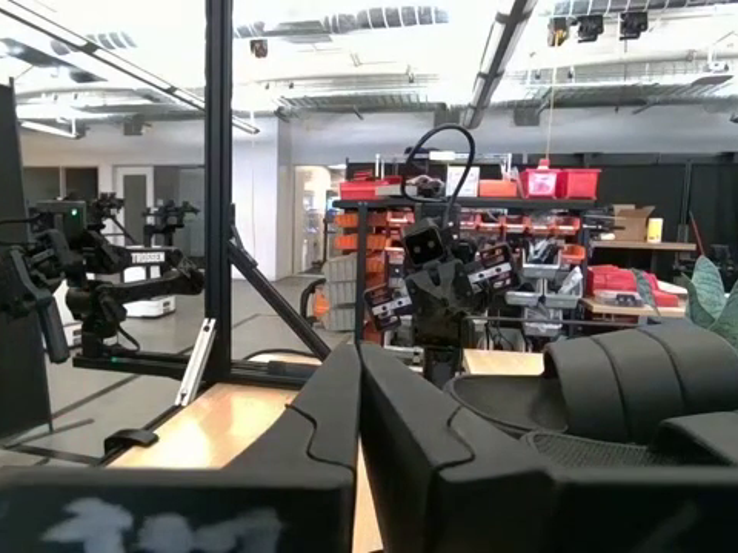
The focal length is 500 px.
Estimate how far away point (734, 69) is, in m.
3.953
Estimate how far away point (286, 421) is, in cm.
6.9
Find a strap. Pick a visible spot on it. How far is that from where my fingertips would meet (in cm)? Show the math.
Where the fingertips would meet: pixel (354, 362), depth ≈ 10.9 cm
Strap: pixel (575, 360), depth ≈ 25.6 cm
Ahead = object depth - fingertip depth = 25.6 - 10.9 = 14.7 cm
Right of the fingertips ≈ 13.0 cm
Down from the fingertips ≈ 2.4 cm
Distance = √(ahead² + right² + down²) = √(14.7² + 13.0² + 2.4²) = 19.8 cm
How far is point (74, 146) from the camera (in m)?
5.121
